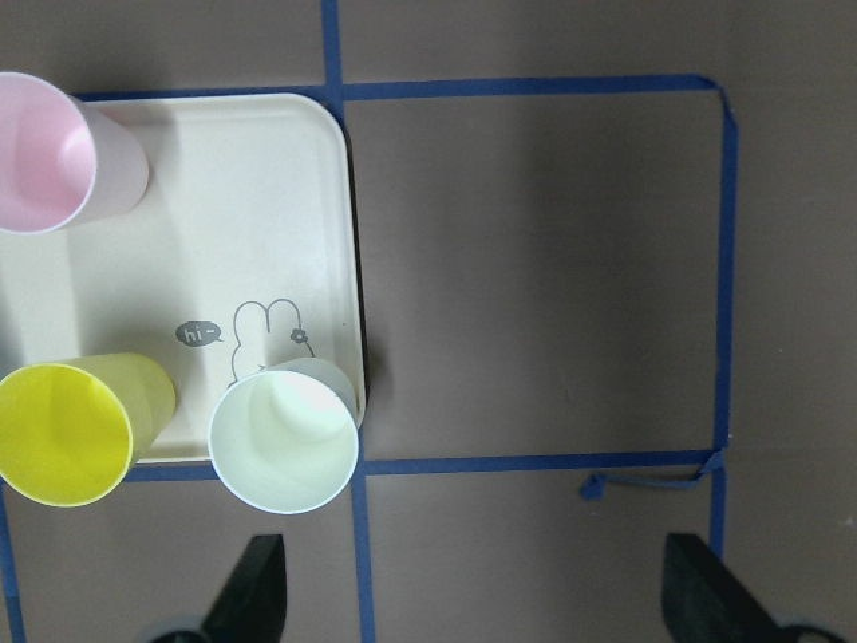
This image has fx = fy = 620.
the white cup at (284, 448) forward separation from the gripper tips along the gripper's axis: 22 cm.
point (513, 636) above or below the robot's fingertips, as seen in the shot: Below.
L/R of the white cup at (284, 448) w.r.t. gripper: Left.
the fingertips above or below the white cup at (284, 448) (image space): Below.
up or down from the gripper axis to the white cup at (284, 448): Down.
